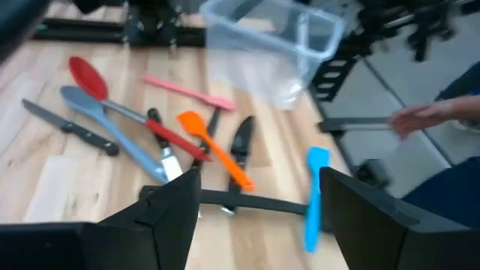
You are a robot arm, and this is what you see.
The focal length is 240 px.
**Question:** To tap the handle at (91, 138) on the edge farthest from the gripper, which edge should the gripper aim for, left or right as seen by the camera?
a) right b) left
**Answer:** b

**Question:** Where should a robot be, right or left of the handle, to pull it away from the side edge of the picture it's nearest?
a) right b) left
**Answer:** a

